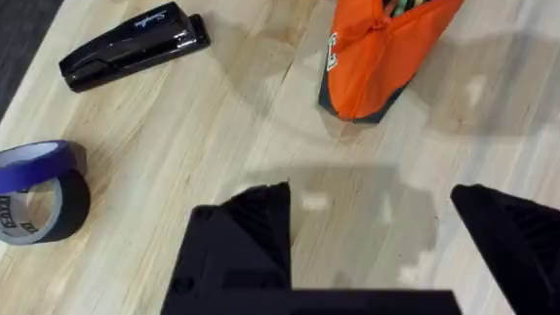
Planning a pinch grasp on the black stapler at (162, 34): how wide is it? [inches]

2.5 inches

Whats the length of the black stapler at (162, 34)
[inches]

6.9 inches

Which is farther away in this picture, the bag at (381, 45) or the black stapler at (162, 34)?

the black stapler

